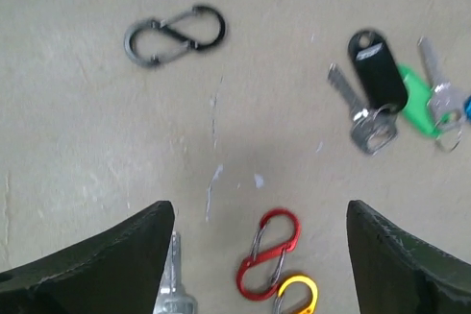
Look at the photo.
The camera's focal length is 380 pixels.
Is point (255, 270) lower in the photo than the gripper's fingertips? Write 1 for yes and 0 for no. 1.
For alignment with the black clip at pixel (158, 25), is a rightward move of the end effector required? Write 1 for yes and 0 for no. 0
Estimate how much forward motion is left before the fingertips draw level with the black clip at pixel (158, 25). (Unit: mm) 91 mm.
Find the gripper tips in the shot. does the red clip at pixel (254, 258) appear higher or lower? Lower.
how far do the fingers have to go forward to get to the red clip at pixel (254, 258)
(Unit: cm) 0.8 cm.
